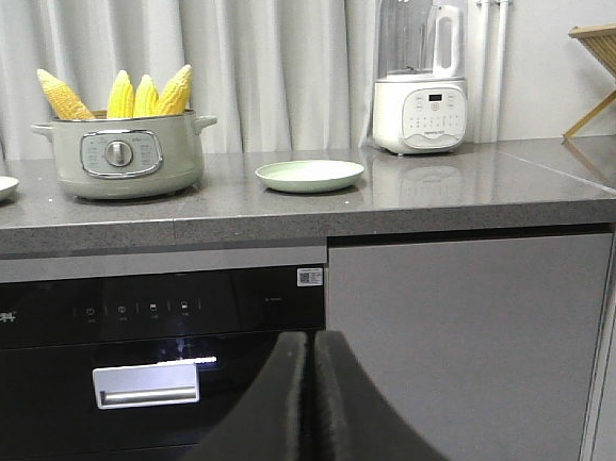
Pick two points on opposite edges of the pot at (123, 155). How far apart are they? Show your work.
Actual size ≈ 12.2 cm
Opposite edges: (123, 120), (125, 197)
Size in the image = sqrt((125 - 123)^2 + (197 - 120)^2) = 77 px
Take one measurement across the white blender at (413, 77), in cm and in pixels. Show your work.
Actual size ≈ 21.6 cm
Opposite edges: (377, 77), (464, 77)
Size in the image = 464 - 377 = 87 px
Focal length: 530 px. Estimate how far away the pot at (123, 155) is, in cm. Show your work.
Depth = focal length * actual size / size in the image = 530 * 12.2 / 77 = 84.0 cm
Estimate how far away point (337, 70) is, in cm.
132.2
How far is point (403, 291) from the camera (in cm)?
84.3
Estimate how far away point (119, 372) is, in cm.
83.9
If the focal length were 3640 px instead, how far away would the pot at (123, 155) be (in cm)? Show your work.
Depth = focal length * actual size / size in the image = 3640 * 12.2 / 77 = 576.7 cm
